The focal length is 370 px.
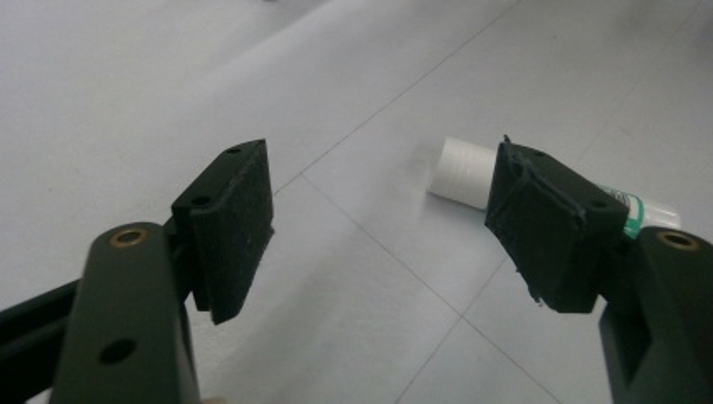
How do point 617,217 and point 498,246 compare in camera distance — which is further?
point 498,246

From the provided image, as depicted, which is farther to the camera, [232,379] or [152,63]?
[152,63]

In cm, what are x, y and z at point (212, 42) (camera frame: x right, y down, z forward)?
(-8.1, -9.0, 20.6)

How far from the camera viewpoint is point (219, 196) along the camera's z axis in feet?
0.26

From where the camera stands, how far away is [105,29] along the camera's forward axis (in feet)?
0.68

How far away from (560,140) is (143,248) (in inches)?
7.61

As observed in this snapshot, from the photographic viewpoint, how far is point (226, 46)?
0.21 meters

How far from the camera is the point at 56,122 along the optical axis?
0.17 meters

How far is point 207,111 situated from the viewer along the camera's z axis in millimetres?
181

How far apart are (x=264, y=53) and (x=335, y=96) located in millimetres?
51

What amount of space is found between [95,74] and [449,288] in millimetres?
205

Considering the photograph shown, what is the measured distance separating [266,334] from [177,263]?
2.62 inches

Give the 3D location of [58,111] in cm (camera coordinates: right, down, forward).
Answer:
(-14.4, -4.3, 17.5)

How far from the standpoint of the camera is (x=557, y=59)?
0.720 ft

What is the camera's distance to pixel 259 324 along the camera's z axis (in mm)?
134

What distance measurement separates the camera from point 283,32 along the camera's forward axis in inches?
8.41

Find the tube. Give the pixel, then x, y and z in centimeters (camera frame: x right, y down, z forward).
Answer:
[461,174], at (4.4, -1.1, 15.0)

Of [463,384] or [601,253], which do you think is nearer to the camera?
[601,253]
